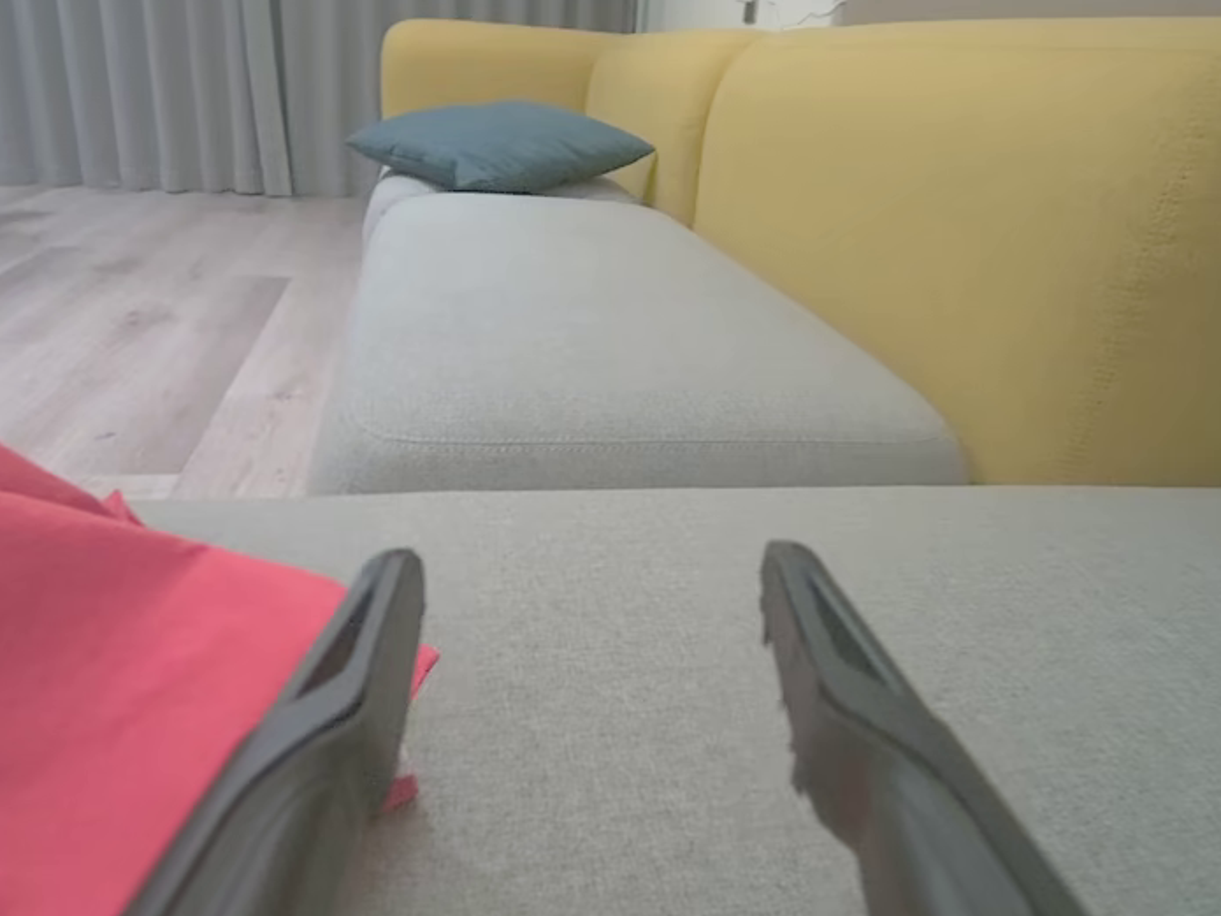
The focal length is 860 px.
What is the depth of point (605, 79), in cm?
245.7
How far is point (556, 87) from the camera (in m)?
2.686
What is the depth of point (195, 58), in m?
3.258
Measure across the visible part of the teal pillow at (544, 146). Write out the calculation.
Physical span ≈ 64.9 cm
Edges: (350, 146), (652, 146)
Apparent span = 652 − 350 = 302 px
